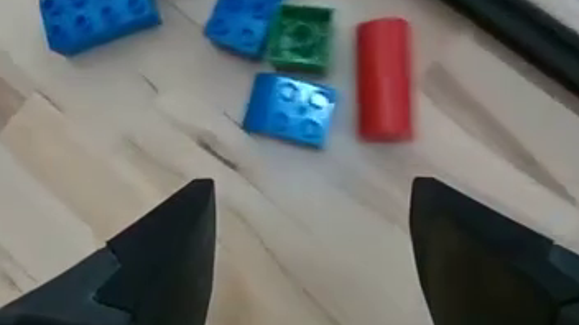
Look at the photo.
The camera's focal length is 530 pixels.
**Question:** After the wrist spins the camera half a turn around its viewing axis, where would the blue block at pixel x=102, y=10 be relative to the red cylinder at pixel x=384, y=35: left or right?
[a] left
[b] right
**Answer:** [b] right

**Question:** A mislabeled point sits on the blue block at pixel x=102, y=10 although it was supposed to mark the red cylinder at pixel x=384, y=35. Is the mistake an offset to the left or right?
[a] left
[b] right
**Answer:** [a] left

